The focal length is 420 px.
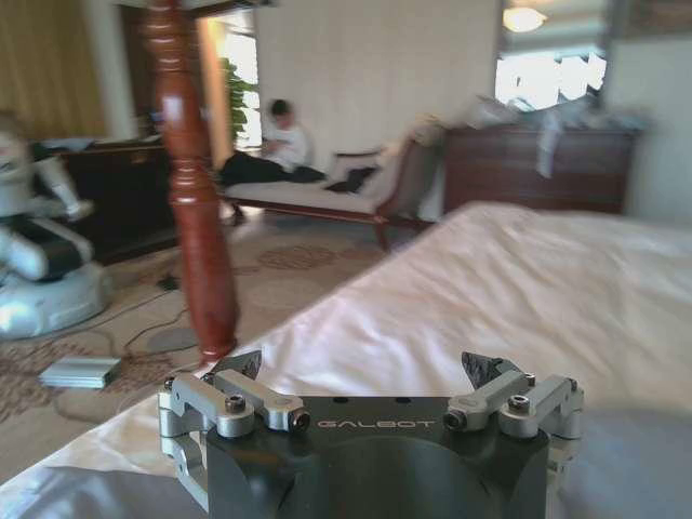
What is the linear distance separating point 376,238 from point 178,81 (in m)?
2.906

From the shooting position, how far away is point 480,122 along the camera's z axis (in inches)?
114.51

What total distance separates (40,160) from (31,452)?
154.8cm

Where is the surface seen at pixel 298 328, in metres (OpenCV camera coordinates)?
(-0.070, 0.110, 0.706)

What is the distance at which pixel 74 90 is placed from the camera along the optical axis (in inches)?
171.06

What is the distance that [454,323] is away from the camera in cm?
68.6

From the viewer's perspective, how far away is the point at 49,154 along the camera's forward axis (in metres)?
2.211

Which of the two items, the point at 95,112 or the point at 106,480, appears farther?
the point at 95,112

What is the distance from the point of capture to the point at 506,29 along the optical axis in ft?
9.825

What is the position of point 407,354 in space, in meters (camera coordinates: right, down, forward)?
(0.093, 0.130, 0.601)

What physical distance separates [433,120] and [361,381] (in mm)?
2723

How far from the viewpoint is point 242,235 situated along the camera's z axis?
12.161 feet

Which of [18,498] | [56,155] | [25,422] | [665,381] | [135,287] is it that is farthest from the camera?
[135,287]

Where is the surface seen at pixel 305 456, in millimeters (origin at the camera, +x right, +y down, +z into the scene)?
(-10, 53, 116)

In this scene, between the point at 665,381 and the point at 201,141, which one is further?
the point at 201,141

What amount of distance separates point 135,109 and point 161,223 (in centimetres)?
175.8

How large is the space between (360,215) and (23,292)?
2.147m

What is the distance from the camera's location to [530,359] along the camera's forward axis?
579 millimetres

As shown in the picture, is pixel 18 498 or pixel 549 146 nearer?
pixel 18 498

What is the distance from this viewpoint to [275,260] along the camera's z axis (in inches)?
119.52

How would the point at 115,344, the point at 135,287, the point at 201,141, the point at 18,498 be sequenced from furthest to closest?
the point at 135,287 > the point at 115,344 > the point at 201,141 > the point at 18,498

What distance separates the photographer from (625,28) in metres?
2.676

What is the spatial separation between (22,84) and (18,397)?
3751 mm
